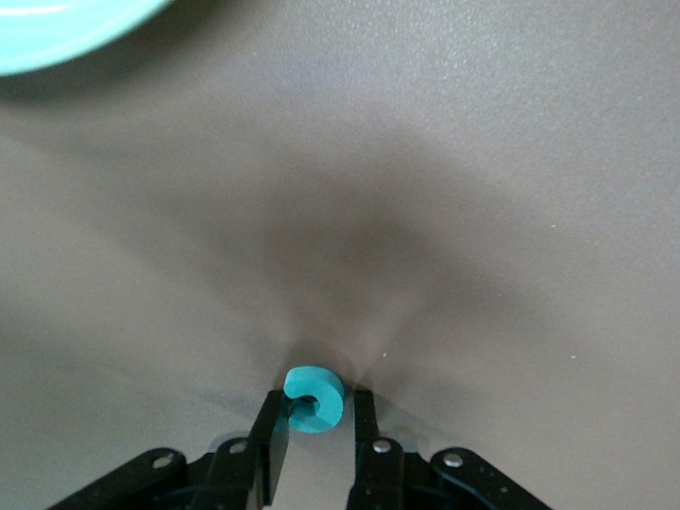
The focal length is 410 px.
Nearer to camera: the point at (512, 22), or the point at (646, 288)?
point at (512, 22)
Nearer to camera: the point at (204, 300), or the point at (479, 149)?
point at (479, 149)
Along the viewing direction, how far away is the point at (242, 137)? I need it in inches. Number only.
4.9
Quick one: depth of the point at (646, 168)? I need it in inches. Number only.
4.8
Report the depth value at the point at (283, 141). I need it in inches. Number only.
4.9
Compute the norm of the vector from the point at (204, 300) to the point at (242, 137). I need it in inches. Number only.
2.3
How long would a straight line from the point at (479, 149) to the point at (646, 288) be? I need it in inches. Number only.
2.9
